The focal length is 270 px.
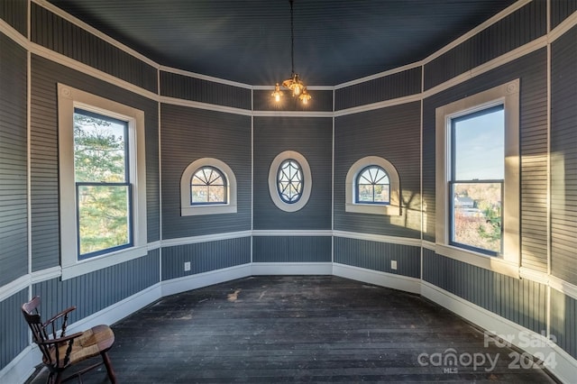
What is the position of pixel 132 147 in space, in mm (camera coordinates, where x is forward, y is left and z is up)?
(3473, 2014, 574)

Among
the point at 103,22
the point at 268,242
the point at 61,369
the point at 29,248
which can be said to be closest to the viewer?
the point at 61,369

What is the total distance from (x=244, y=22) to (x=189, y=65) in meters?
1.35

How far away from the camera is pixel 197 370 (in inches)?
92.7

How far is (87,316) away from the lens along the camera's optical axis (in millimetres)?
2922

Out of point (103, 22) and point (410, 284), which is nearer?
point (103, 22)

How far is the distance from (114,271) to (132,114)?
1.96 meters

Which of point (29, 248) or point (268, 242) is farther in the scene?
point (268, 242)

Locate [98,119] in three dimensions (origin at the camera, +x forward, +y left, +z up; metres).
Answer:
(3.13, 2.20, 0.84)

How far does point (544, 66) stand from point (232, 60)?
3464 millimetres

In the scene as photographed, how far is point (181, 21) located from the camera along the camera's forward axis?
2.93 m

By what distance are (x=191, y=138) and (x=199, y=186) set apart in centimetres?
75

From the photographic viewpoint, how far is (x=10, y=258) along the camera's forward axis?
219 centimetres

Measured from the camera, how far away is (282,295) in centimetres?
395

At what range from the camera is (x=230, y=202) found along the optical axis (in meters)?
4.53

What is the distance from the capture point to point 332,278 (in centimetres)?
468

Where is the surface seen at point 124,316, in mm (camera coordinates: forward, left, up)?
(3316, 2012, -1535)

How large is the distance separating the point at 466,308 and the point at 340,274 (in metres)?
1.96

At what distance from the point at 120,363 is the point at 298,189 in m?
3.34

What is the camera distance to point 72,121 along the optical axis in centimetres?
277

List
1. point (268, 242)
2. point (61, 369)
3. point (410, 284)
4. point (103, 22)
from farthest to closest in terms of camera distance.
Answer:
1. point (268, 242)
2. point (410, 284)
3. point (103, 22)
4. point (61, 369)

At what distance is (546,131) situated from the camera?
2.40m

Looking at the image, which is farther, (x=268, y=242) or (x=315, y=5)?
(x=268, y=242)
